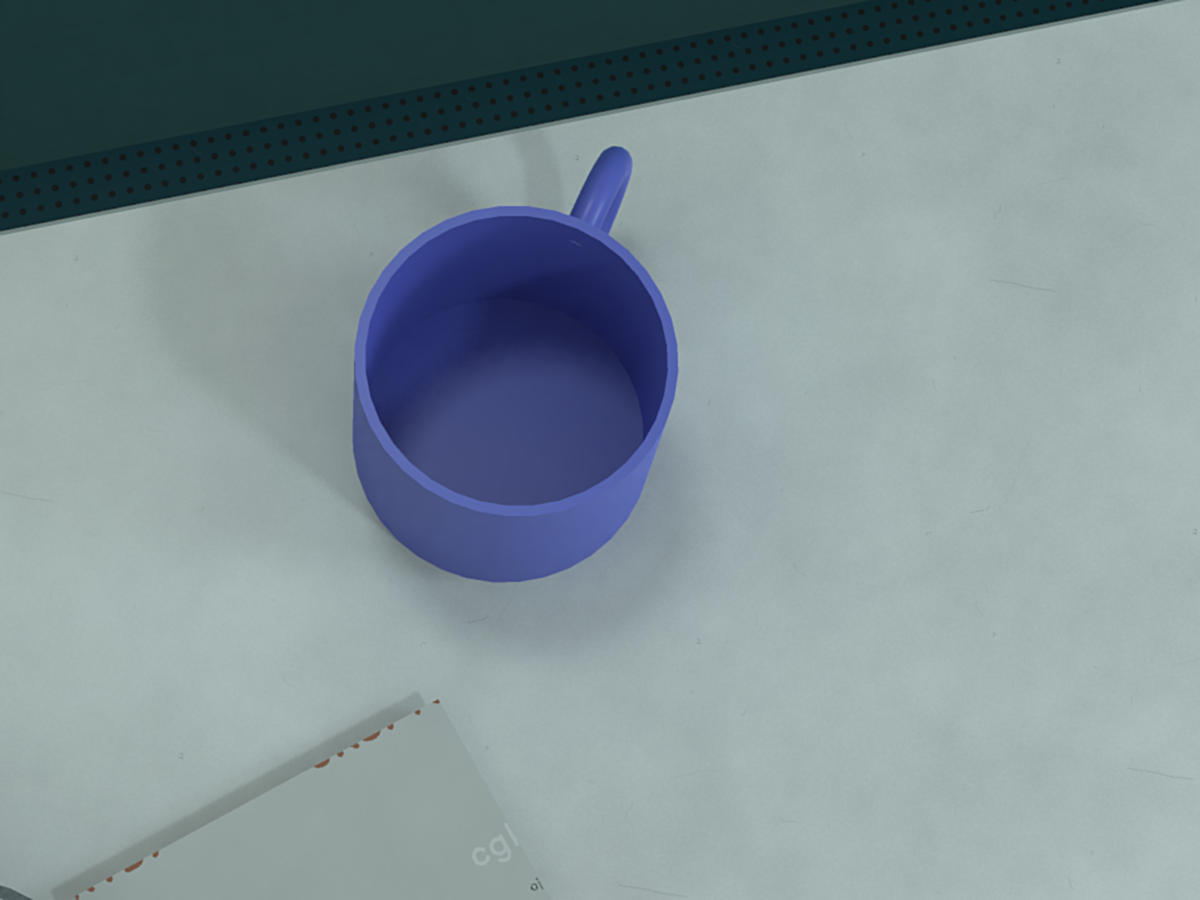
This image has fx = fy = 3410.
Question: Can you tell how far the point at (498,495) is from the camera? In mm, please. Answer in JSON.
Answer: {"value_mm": 1029}

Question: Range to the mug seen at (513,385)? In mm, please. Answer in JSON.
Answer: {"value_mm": 1039}

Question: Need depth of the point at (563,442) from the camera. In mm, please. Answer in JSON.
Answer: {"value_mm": 1035}

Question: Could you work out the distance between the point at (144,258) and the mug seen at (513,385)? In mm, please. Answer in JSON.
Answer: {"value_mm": 120}

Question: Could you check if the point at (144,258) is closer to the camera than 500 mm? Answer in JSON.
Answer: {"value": false}

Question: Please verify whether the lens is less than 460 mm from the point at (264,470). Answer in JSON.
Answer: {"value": false}

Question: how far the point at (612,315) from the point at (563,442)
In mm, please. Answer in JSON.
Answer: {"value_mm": 44}

